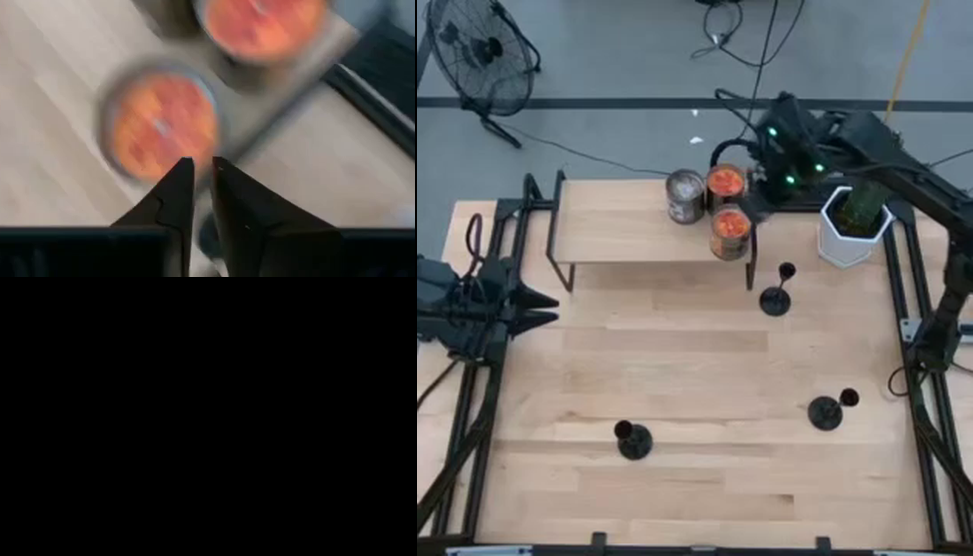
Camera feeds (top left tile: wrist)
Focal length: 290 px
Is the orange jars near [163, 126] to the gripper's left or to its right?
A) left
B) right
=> A) left
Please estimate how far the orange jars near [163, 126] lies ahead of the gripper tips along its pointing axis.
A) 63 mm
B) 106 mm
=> A) 63 mm
